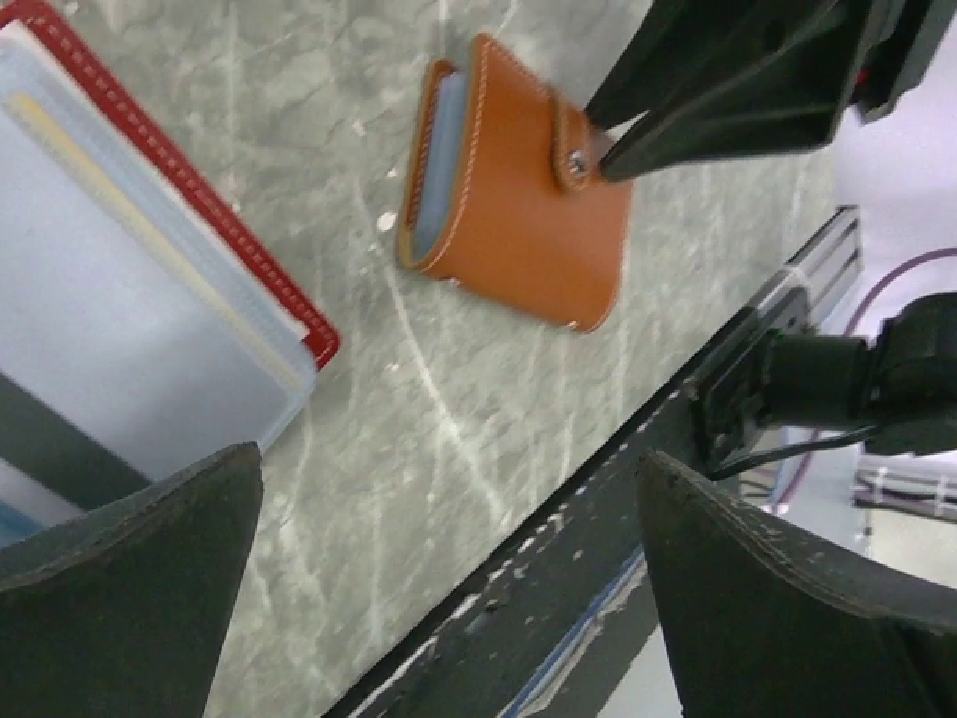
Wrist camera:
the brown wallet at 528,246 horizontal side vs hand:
right
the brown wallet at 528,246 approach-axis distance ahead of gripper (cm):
10.3
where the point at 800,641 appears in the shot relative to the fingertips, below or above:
below
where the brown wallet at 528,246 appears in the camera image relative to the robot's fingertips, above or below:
above
